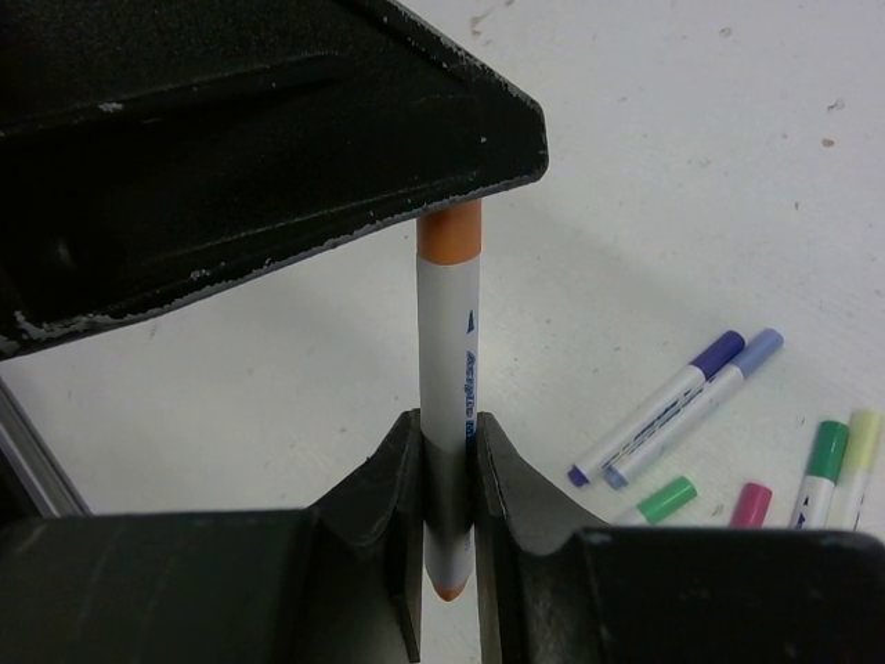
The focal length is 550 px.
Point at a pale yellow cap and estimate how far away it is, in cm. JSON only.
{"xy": [864, 425], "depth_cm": 27.2}
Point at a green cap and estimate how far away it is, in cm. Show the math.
Pixel: (831, 441)
Edges: (821, 475), (836, 422)
Apparent size = sqrt((836 - 821)^2 + (475 - 422)^2) = 55 px
Real size ≈ 2.8 cm
Depth = focal length * real size / apparent size = 550 * 2.8 / 55 = 28.0 cm
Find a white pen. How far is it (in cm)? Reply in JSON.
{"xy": [450, 234], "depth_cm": 10.0}
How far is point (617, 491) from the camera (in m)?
0.296
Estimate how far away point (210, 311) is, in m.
0.403
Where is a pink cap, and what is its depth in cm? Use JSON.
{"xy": [751, 508], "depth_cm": 27.0}
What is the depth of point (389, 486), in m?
0.092
